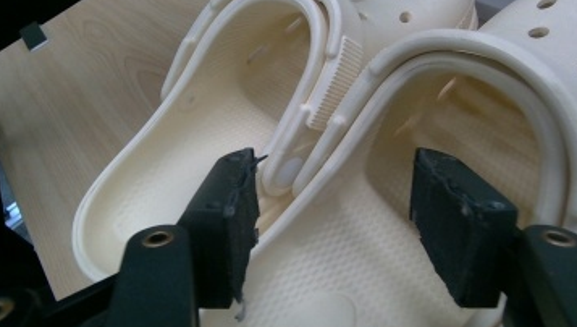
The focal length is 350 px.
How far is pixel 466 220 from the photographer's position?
70mm

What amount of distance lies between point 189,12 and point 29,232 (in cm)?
22.3

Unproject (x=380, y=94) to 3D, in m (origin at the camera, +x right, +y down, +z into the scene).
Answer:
(0.033, -0.024, 0.122)

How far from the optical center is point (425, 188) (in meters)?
0.09

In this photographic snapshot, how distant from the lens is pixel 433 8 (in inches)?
6.86

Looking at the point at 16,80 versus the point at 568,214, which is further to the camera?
the point at 16,80

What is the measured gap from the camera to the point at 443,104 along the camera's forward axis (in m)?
0.18

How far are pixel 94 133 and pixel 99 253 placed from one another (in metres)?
0.14

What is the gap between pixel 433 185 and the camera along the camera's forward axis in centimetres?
8.5

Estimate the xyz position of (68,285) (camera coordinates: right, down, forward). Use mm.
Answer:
(-128, 71, 212)

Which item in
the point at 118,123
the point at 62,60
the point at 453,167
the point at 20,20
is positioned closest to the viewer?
the point at 453,167

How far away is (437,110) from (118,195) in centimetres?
17.3

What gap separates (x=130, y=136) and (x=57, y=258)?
0.09 meters

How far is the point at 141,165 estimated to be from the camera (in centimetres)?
19.3

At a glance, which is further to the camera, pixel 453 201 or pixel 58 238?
pixel 58 238

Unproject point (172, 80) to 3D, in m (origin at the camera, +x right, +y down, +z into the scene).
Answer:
(-0.062, -0.045, 0.192)

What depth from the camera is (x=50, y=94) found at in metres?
0.32

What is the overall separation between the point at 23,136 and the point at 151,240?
11.56 inches

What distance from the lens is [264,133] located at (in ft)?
0.70

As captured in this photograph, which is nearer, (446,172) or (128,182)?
(446,172)

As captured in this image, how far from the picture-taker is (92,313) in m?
0.07

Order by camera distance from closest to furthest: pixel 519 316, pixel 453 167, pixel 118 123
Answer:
pixel 519 316, pixel 453 167, pixel 118 123

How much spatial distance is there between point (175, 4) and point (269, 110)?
0.20 m
